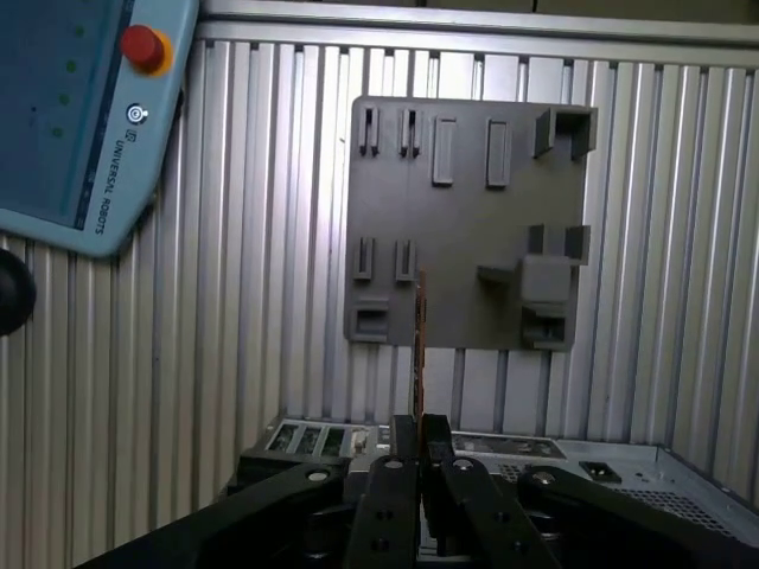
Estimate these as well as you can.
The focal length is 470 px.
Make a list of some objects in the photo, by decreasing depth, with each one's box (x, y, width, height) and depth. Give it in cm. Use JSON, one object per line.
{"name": "black round knob", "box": [0, 249, 37, 86], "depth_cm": 42.1}
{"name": "gray plastic fixture board", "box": [344, 97, 253, 253], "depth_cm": 41.0}

